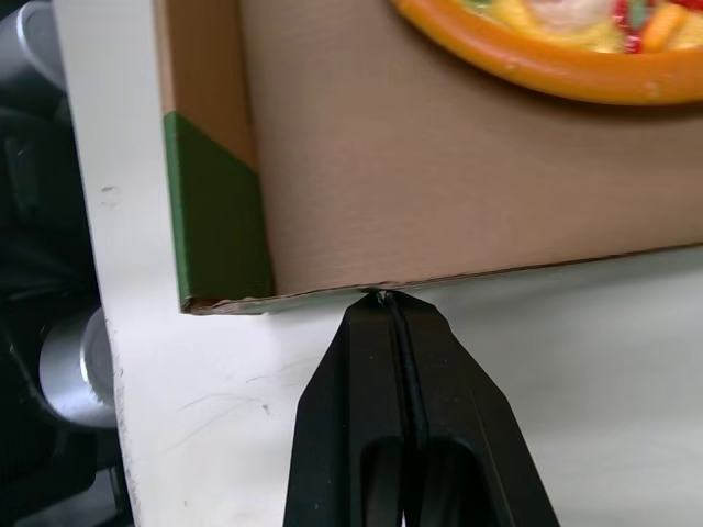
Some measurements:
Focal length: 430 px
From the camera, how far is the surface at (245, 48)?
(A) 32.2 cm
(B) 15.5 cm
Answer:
B
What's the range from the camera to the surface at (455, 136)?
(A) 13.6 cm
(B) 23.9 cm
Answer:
A
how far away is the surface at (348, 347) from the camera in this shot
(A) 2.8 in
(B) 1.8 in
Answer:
A
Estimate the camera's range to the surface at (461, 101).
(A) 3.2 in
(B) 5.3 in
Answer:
B
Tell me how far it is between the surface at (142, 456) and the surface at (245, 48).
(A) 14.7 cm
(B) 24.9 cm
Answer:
A
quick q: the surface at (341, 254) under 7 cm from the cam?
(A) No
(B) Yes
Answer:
A
